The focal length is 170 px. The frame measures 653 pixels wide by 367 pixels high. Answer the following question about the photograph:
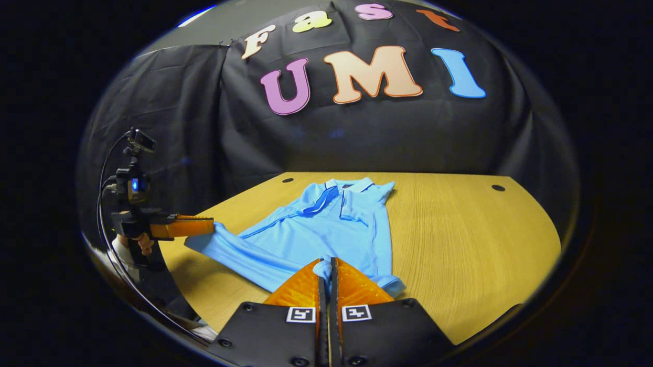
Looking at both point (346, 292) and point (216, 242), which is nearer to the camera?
point (346, 292)

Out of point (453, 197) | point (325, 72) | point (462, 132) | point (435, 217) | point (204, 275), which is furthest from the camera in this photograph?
point (325, 72)

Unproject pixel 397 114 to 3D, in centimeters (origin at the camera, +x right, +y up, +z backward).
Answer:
(27.5, 30.5, -55.9)

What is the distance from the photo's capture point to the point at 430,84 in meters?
0.449

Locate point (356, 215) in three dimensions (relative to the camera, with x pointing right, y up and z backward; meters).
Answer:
(0.066, -0.080, -0.357)

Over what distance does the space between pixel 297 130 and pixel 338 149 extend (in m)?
0.217

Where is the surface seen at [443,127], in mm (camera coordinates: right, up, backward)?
(452, 252, -498)

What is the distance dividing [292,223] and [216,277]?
21.5 cm

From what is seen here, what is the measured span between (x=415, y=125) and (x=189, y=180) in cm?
111.8

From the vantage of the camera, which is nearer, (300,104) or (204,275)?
(204,275)

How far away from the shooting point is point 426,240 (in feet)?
0.821

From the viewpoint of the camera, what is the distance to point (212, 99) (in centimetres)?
73.6

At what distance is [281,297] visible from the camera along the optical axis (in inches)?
3.01

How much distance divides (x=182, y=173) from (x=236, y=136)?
405 mm

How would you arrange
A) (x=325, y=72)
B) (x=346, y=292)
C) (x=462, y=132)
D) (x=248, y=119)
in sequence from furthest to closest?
(x=248, y=119) > (x=325, y=72) > (x=462, y=132) > (x=346, y=292)

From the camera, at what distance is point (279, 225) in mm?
357

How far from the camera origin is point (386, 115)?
57.9cm

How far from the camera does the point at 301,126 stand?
0.723 m

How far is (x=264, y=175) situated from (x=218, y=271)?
28.93 inches

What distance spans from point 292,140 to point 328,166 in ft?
0.740

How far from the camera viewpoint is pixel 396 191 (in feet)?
1.570

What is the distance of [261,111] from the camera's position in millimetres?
752

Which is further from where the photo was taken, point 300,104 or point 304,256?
point 300,104
